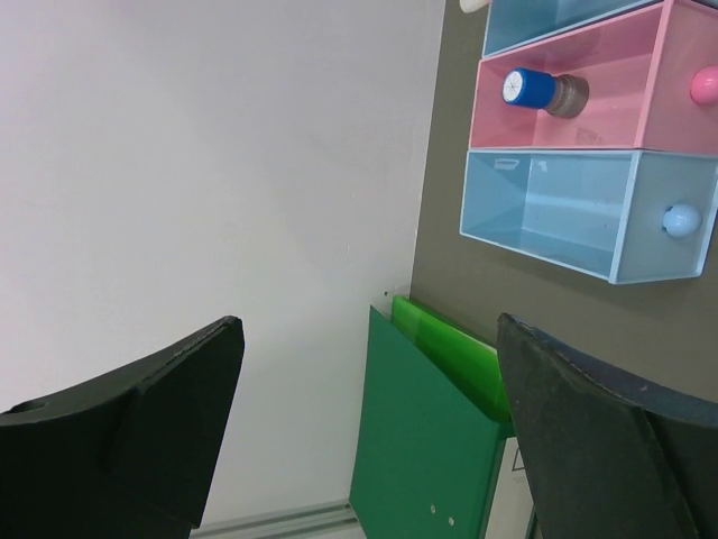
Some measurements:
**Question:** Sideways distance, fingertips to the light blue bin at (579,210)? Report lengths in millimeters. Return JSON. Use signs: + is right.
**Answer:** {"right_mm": 173}

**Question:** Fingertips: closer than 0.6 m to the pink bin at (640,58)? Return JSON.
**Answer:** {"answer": true}

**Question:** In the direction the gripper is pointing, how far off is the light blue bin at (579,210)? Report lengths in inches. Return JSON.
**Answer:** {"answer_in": 7.4}

